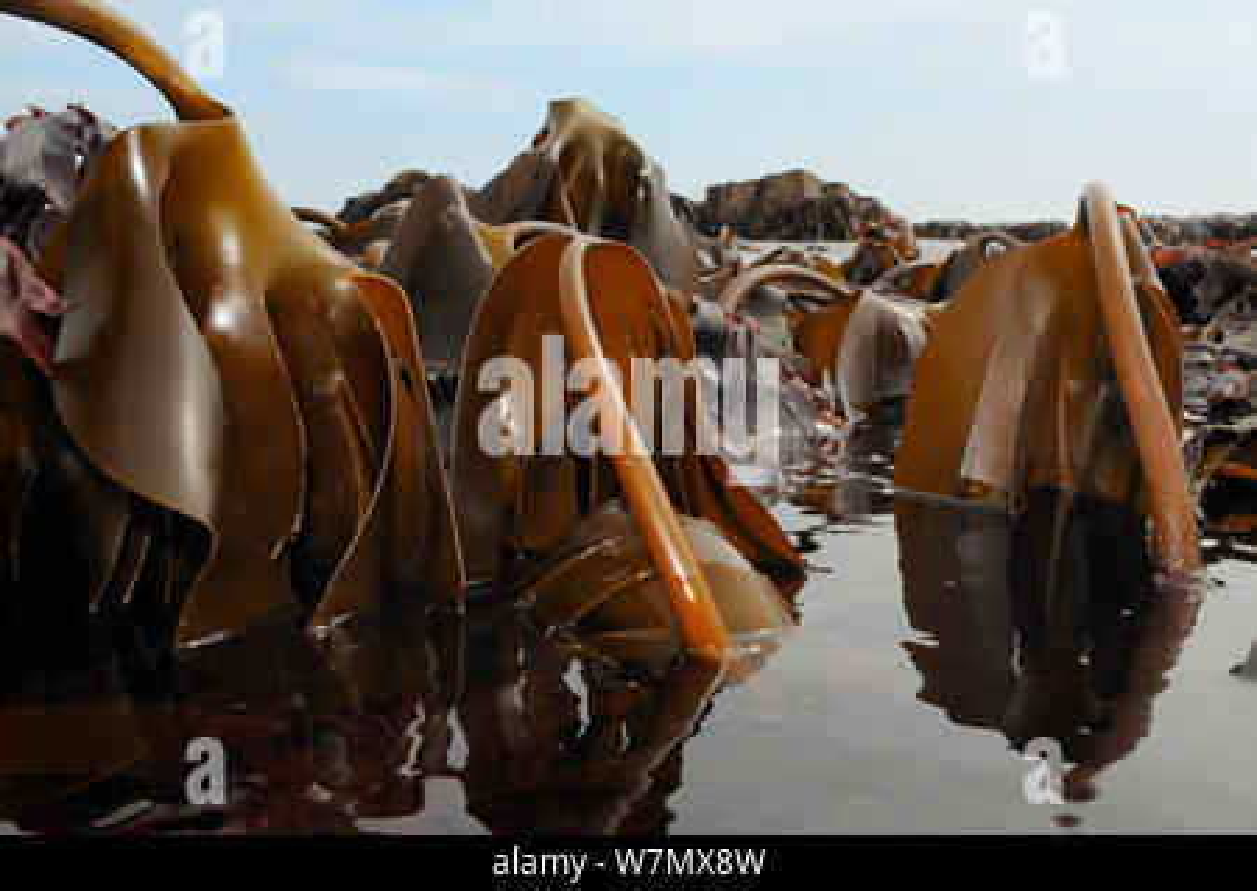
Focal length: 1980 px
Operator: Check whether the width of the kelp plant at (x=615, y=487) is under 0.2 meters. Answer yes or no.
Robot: no
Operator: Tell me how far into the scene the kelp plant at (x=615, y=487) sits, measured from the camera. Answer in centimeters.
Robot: 230.1 centimeters
